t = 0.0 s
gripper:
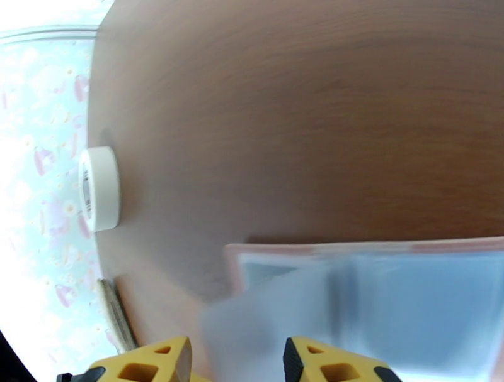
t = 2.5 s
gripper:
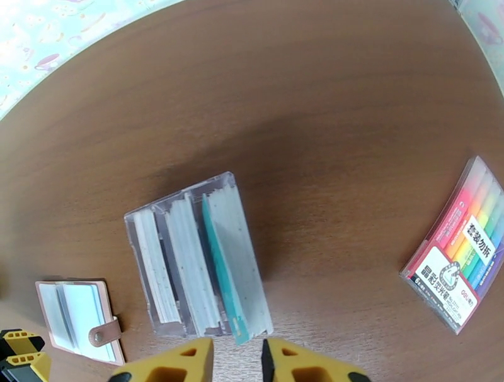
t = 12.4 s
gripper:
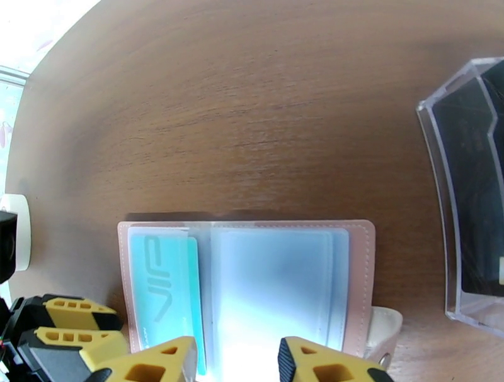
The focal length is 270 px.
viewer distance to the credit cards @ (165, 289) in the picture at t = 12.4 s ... 15.2 cm
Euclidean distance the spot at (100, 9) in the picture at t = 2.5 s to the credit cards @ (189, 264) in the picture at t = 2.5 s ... 39.3 cm
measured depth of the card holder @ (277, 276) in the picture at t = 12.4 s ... 12.7 cm
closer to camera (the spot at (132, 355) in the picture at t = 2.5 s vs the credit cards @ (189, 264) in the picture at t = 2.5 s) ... the credit cards @ (189, 264) in the picture at t = 2.5 s
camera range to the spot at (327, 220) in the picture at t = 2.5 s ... 21.2 cm
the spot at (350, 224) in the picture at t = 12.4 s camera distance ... 11.8 cm
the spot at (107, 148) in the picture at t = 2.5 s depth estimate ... 26.1 cm
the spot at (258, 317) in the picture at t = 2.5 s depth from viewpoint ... 14.8 cm
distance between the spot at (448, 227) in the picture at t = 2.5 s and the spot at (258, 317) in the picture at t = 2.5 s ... 17.3 cm
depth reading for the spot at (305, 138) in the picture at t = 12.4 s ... 12.7 cm
